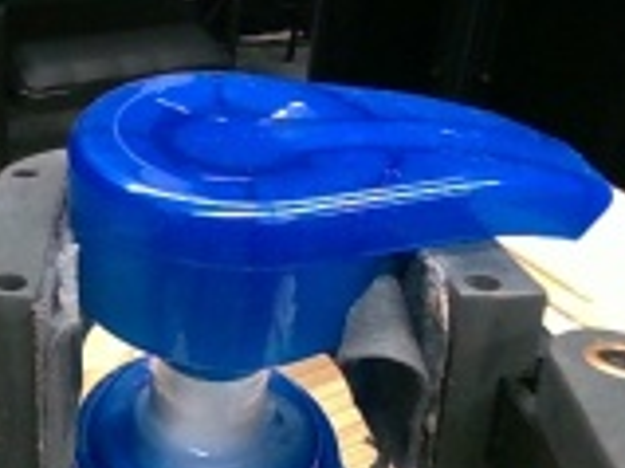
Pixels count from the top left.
Q1. Locate a blue pump with one point. (Use "absent" if it's out of view.)
A1. [308, 186]

Q2. Can you tell me which is farther away, point [229, 273] or point [505, 53]? Use a full sentence.
A2. Comparing point [505, 53] and point [229, 273], the more distant object is point [505, 53].

Q3. Tell me the distance from the camera to point [619, 29]. Round it. Use a full sentence.
A3. The distance from the camera to point [619, 29] is 5 ft.

